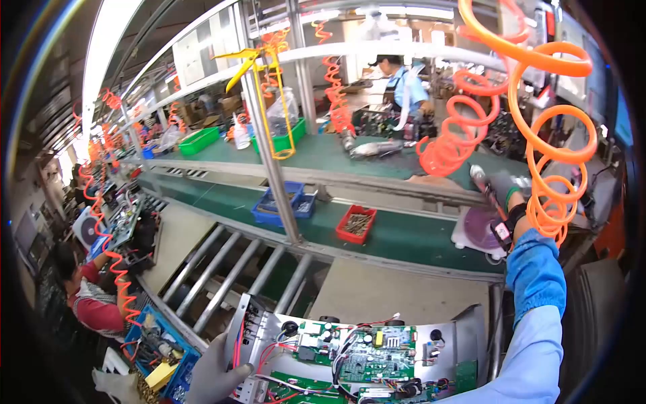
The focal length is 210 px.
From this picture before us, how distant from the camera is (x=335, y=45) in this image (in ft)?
1.93

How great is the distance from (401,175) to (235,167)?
0.75 meters

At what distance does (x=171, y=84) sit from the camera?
3.922ft

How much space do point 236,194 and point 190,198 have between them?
1.344 feet

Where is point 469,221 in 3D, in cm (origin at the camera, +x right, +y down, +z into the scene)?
(66.8, 10.9, 78.0)

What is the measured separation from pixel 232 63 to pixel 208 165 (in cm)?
64.4

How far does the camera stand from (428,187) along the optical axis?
0.56 meters

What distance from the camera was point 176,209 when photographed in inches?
50.07

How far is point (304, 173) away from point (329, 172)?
87 mm

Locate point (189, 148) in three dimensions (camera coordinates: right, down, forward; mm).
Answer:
(-833, -300, 1046)

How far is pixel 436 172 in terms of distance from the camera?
43.3cm

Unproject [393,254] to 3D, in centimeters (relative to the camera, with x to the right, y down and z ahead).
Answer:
(50.9, 42.1, 143.9)

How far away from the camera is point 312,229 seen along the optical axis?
3.500ft

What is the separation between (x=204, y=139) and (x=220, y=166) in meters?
0.32

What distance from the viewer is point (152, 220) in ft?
3.43

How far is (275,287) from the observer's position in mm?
1233

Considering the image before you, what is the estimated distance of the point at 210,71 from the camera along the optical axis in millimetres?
504

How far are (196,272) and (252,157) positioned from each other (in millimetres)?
738
